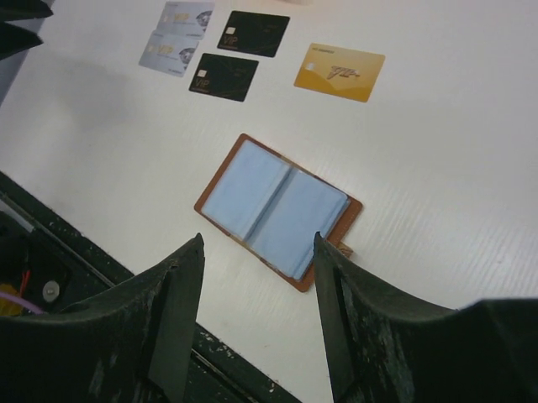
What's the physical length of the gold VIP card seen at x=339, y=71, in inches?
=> 3.3 in
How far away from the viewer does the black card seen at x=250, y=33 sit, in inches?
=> 15.8 in
